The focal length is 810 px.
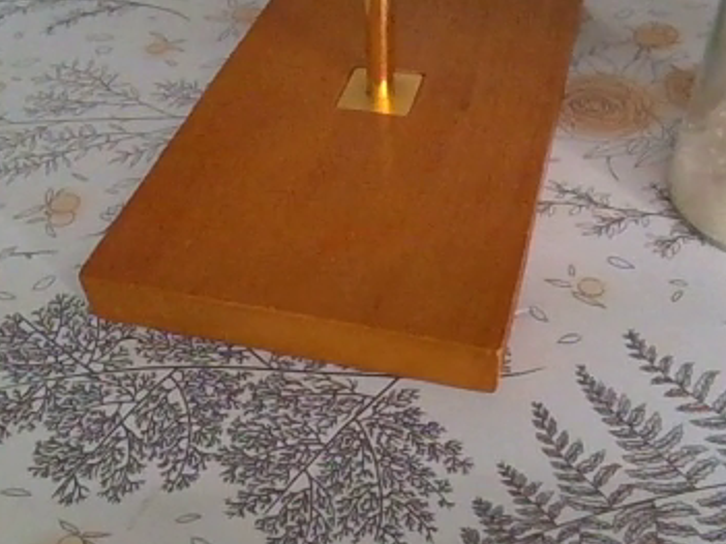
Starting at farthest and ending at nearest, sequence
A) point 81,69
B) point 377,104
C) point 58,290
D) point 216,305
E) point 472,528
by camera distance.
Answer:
1. point 81,69
2. point 377,104
3. point 58,290
4. point 216,305
5. point 472,528

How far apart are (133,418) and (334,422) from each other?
5.5 cm

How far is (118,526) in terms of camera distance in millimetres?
192

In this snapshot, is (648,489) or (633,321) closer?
(648,489)

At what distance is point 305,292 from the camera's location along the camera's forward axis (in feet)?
0.73

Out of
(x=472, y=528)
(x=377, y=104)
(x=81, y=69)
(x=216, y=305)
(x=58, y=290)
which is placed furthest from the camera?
(x=81, y=69)

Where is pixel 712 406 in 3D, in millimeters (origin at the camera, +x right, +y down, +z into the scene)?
(92, 35, 207)

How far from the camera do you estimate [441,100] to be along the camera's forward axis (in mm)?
282

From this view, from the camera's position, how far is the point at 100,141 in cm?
30.5

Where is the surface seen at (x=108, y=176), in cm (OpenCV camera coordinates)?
(-8.9, -3.3, 29.0)

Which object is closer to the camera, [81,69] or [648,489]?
[648,489]

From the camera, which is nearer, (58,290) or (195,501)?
(195,501)

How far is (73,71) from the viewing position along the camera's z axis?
1.120ft

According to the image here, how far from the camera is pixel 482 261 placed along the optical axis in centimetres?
22.6

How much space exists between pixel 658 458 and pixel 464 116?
13.1 cm

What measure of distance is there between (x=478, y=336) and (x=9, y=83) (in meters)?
0.24

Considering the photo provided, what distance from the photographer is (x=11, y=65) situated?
34.7cm

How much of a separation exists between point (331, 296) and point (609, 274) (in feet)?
0.28

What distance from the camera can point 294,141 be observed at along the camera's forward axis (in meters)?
0.27

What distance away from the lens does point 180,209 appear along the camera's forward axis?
25.0 cm

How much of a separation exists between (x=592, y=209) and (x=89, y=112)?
0.630 ft

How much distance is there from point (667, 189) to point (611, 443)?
4.10 inches

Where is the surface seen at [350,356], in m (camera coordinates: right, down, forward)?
(-0.003, 0.023, 0.220)
